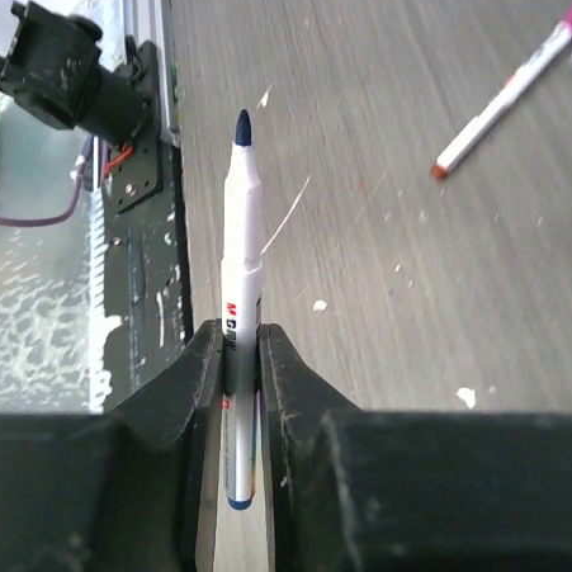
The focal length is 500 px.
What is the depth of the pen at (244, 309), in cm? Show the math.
Actual size ~ 1.0 cm
Endpoints: (222, 309), (260, 310)
Apparent size = sqrt((260 - 222)**2 + (310 - 309)**2) = 38 px
Distance = focal length * actual size / apparent size = 500 * 1.0 / 38 = 13.2 cm
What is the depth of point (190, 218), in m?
0.437
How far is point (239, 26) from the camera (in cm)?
46.3
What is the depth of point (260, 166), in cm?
39.7
